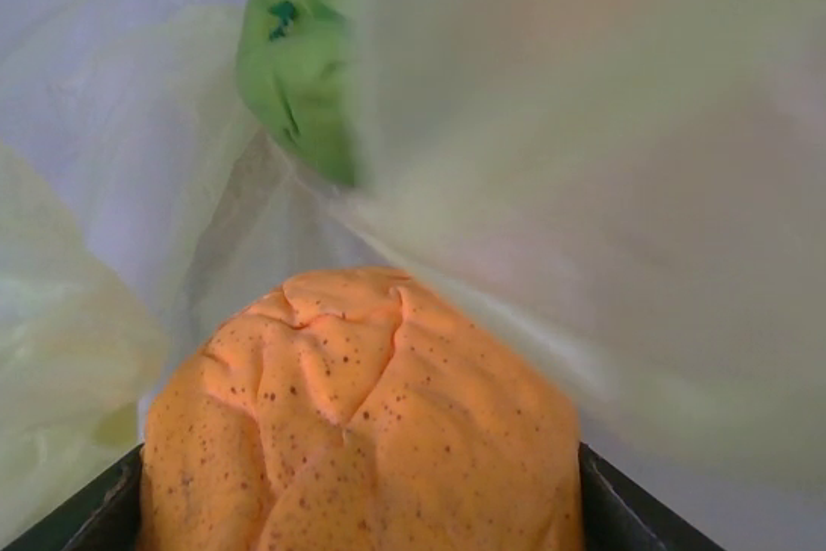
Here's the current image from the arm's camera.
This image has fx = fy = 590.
Treated as a south-up map, would the green fruit at (297,84) lie to the north of the held orange fruit at (359,410)?
no
Adding atmospheric haze in post, where far objects fade toward gray, which of the held orange fruit at (359,410) or the green fruit at (297,84) would fade more toward gray?
the green fruit
If the screen darkens row by row starting at the bottom, which of the held orange fruit at (359,410) or the green fruit at (297,84) goes dark first?
the held orange fruit
